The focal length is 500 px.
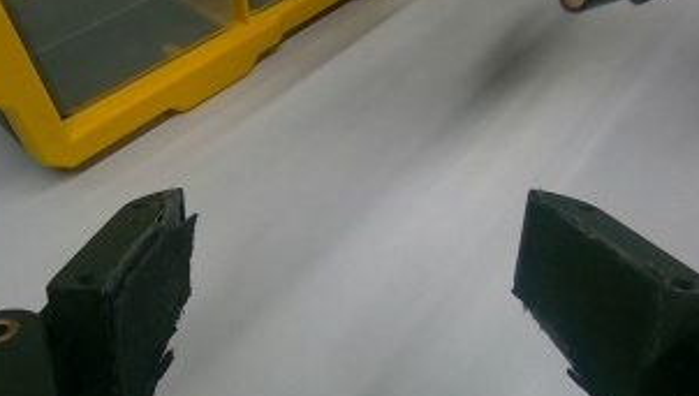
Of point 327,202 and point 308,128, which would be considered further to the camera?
point 308,128

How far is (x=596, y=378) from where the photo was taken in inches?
3.39

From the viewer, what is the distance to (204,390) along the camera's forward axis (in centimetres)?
17.9

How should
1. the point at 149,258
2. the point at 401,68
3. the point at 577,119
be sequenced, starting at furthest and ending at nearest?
the point at 401,68 > the point at 577,119 > the point at 149,258

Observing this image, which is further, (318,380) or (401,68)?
(401,68)

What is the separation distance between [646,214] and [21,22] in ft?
0.916

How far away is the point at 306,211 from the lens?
23.3 cm

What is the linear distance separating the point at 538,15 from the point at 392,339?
0.258 meters

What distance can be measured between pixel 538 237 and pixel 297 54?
243mm

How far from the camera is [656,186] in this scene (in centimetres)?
25.0

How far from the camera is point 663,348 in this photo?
0.075 meters

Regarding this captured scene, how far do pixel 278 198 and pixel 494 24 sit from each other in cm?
19.9

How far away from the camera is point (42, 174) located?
0.242 meters

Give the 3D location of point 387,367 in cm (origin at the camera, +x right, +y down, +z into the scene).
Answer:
(1.4, 6.2, 18.8)

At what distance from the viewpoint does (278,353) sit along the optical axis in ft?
0.621

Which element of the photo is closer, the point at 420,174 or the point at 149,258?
the point at 149,258

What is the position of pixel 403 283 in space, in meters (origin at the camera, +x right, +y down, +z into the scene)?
(0.022, 0.035, 0.211)

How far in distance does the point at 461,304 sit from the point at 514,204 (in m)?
0.061

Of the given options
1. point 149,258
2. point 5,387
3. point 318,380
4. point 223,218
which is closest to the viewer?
point 5,387

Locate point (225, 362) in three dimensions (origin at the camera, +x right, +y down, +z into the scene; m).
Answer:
(-0.047, 0.062, 0.186)

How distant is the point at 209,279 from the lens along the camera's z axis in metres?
0.208

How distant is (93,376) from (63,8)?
0.186 metres

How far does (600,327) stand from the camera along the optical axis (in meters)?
0.085
